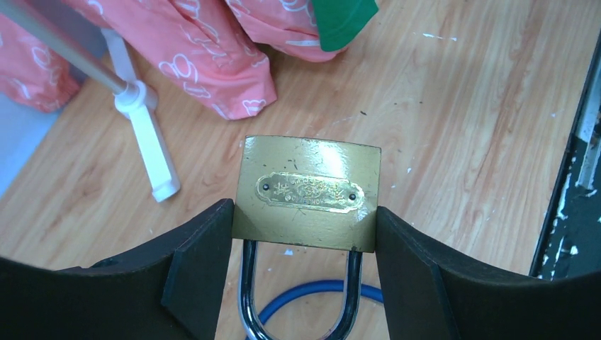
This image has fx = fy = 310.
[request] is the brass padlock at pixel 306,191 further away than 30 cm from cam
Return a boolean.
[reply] False
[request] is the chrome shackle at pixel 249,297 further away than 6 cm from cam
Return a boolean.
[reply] True
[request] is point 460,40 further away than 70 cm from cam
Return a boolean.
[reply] False
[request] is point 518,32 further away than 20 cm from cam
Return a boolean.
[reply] True
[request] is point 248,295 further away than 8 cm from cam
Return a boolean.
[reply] True
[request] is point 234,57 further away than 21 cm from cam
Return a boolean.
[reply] True
